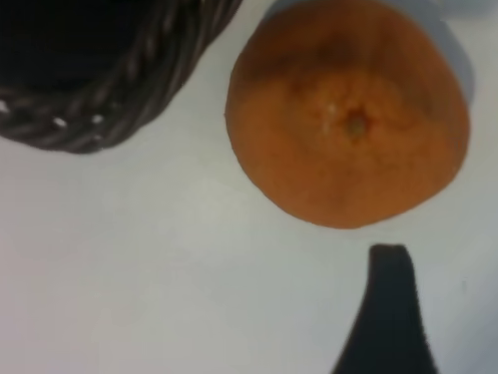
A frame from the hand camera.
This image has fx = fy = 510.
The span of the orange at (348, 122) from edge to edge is 93 mm.
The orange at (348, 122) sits 175 mm from the camera.
